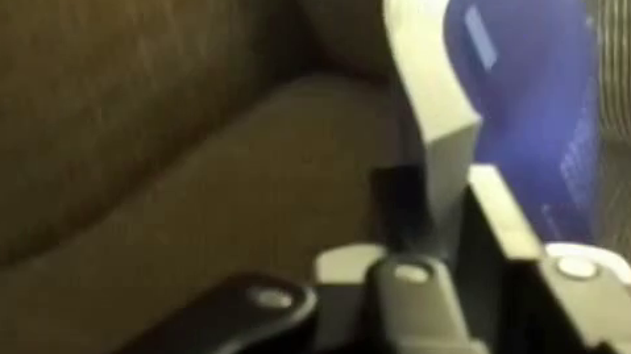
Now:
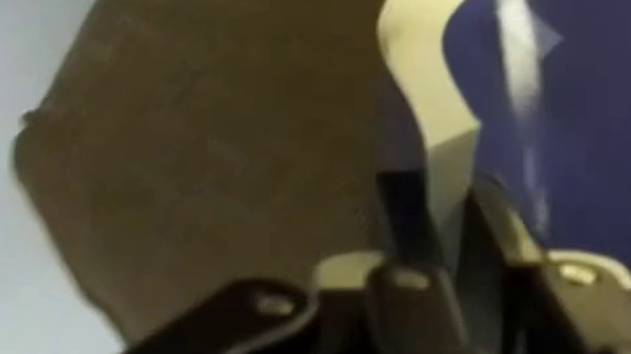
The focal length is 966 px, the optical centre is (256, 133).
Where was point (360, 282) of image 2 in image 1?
on the gripper
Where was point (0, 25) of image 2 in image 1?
out of view
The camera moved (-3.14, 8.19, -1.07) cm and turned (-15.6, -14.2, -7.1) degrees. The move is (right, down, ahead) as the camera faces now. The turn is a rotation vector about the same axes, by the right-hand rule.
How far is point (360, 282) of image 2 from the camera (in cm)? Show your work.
Same point in image 1: it moves with the camera, so can't triangulate
Depth by eye: about 13.6 cm
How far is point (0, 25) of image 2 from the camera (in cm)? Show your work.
Same point in image 1: out of view, so can't triangulate
Depth by eye: about 159.2 cm
